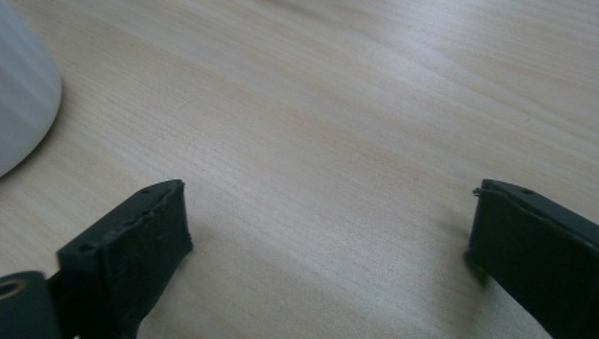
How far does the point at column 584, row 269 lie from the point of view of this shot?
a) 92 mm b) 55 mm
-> b) 55 mm
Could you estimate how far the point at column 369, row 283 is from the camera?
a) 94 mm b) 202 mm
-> a) 94 mm
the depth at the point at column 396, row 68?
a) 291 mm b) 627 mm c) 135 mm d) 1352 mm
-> c) 135 mm
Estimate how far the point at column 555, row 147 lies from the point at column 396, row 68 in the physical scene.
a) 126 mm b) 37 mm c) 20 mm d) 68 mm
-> d) 68 mm
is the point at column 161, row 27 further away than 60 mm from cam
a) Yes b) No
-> a) Yes
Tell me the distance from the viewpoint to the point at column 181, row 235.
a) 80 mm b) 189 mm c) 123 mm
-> a) 80 mm
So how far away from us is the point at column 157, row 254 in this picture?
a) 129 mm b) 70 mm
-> b) 70 mm
